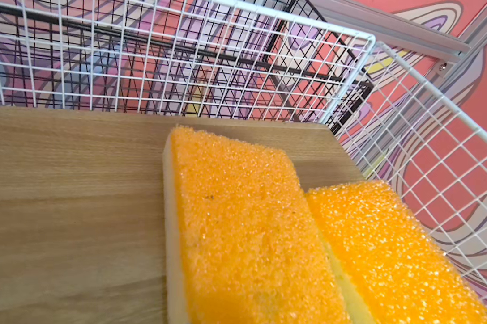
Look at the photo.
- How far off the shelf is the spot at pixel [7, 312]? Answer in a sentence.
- The spot at pixel [7, 312] is 0.0 cm above the shelf.
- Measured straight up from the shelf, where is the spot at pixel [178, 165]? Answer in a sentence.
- Measured up from the shelf, the spot at pixel [178, 165] is at 2.5 cm.
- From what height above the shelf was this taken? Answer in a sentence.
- The camera is 11.6 cm above the shelf.
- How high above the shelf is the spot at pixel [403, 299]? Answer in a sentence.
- Relative to the shelf, the height of the spot at pixel [403, 299] is 2.0 cm.
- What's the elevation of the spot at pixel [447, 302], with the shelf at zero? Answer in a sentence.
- Relative to the shelf, the height of the spot at pixel [447, 302] is 2.1 cm.
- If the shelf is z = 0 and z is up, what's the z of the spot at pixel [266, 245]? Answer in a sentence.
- The spot at pixel [266, 245] is 2.4 cm above the shelf.
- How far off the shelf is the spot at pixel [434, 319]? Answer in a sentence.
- Relative to the shelf, the height of the spot at pixel [434, 319] is 2.0 cm.
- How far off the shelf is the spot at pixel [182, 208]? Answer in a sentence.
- Relative to the shelf, the height of the spot at pixel [182, 208] is 2.4 cm.
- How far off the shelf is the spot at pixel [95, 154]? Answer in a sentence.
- The spot at pixel [95, 154] is 0.0 cm above the shelf.
